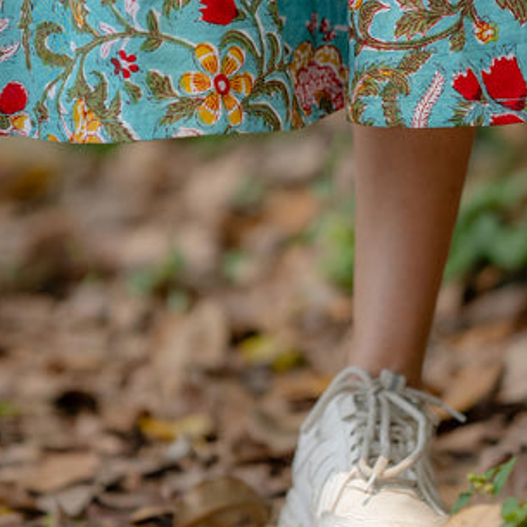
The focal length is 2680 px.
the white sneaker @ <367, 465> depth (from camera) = 1.69 meters.
